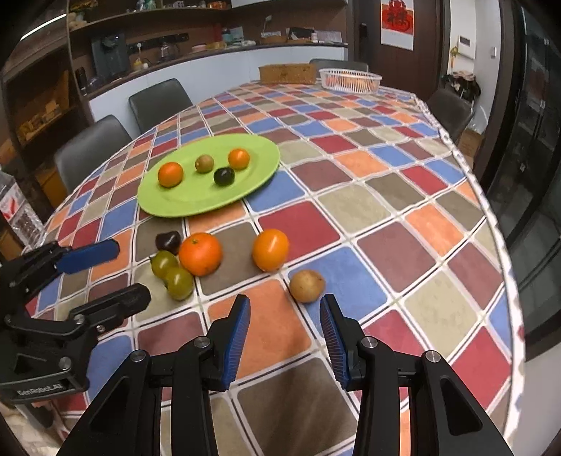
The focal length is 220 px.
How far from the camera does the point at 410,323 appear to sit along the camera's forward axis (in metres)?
0.148

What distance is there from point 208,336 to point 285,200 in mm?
200

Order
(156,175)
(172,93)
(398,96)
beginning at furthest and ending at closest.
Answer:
(172,93), (398,96), (156,175)

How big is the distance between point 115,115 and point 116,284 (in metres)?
1.113

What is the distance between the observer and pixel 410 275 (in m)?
0.179

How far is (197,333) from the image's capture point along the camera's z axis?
0.158 m

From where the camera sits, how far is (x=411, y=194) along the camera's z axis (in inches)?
10.27

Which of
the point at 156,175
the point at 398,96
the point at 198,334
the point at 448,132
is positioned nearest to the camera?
the point at 198,334

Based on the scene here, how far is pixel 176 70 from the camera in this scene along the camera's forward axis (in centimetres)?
104.7

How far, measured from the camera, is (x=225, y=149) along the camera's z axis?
36.1 centimetres

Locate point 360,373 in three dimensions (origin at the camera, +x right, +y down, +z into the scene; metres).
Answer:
(0.029, 0.052, 0.064)

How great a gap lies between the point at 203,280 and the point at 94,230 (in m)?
0.245

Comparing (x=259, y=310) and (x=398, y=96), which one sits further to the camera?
(x=398, y=96)

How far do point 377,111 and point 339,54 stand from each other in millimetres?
1490

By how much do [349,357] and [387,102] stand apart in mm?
819

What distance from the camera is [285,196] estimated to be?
26.8 centimetres

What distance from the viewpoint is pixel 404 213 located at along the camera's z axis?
0.236 meters

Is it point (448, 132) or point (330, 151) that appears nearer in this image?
point (330, 151)

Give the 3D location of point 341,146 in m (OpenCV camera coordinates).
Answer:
(0.105, -0.144, 0.360)

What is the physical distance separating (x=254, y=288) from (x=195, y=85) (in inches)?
62.71

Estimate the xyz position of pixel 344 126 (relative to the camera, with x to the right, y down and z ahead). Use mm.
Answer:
(137, -221, 432)

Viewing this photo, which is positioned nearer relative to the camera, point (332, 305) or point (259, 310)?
point (332, 305)

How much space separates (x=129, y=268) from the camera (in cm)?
20.9
